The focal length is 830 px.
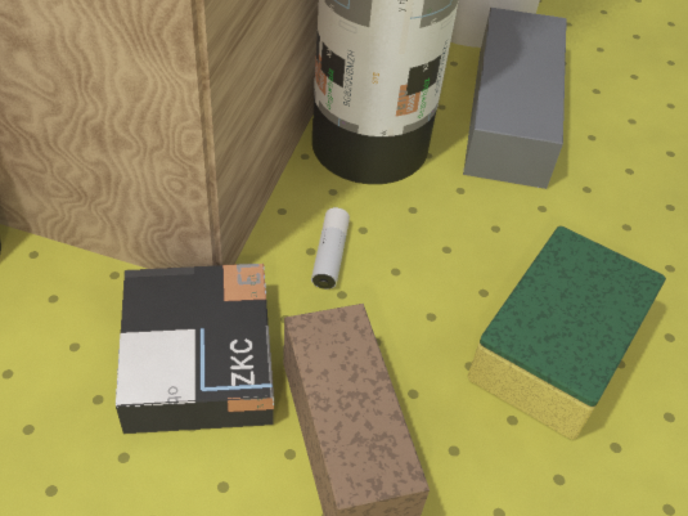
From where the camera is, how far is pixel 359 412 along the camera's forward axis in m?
0.36

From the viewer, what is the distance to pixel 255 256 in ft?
1.55

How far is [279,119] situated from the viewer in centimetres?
47.6

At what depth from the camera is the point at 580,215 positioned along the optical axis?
20.11 inches

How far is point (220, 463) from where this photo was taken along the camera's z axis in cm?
39.0

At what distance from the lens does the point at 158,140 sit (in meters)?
0.38

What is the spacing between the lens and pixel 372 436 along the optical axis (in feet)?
1.17

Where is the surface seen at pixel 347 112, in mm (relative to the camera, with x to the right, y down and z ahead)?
(2, -84, 477)

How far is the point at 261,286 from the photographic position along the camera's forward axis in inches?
16.71

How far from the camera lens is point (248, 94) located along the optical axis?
40.7 cm

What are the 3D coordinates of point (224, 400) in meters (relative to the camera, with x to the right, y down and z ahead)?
(-0.056, 0.066, 0.381)
